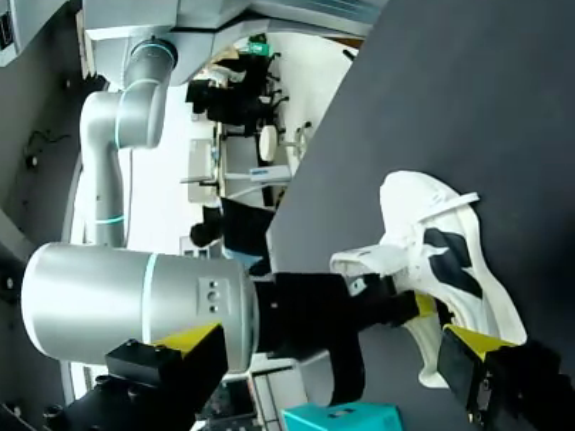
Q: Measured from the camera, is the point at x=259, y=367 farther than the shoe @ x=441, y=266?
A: yes
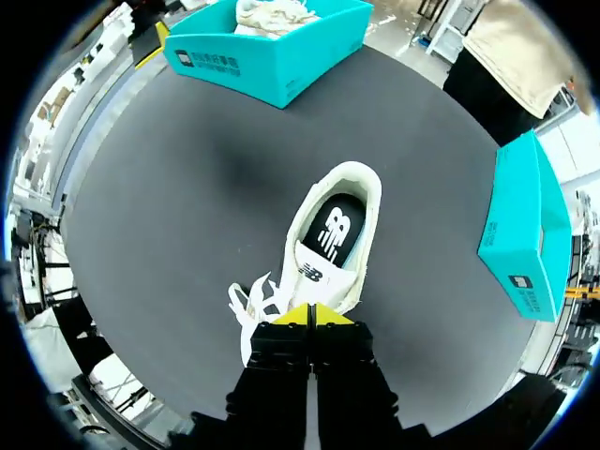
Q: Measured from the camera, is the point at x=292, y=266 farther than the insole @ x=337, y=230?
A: no
